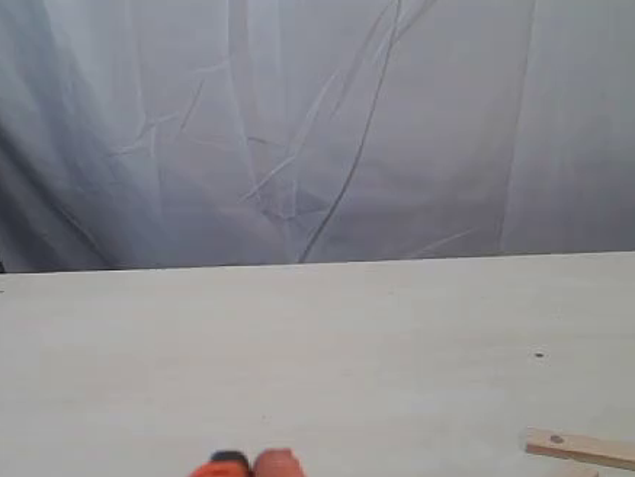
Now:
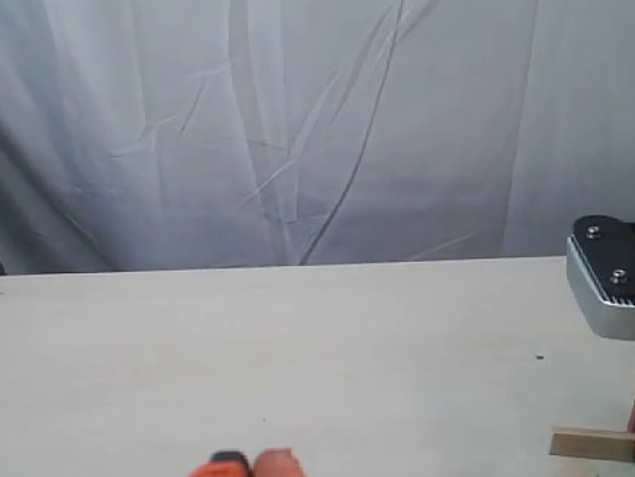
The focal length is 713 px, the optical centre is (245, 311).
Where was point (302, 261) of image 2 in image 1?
[302, 258]
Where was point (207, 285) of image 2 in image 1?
[206, 284]
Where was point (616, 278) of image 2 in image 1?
moved
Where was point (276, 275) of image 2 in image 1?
[276, 273]
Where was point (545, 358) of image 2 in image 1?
[544, 356]
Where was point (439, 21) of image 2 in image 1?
[438, 18]
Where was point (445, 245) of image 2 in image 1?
[444, 242]
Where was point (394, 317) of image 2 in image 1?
[393, 315]
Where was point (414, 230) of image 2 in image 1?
[413, 227]
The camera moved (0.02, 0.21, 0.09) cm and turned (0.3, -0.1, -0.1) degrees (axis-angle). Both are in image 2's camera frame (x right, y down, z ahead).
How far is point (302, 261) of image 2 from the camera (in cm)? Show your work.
In image 1: (302, 258)
Lens distortion: small
Without the rotation = (302, 258) rotated by (-0.3, 0.1, 0.1) degrees = (303, 262)
Parallax in x = 303 - 302 = 1 px, too small to triangulate
Estimated depth ≈ 87.9 cm
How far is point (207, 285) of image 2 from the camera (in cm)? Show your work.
In image 1: (206, 284)
Lens distortion: small
Without the rotation = (206, 284) rotated by (-0.3, 0.1, 0.1) degrees = (207, 288)
Parallax in y = 288 - 285 = 3 px, too small to triangulate
Estimated depth ≈ 67.3 cm
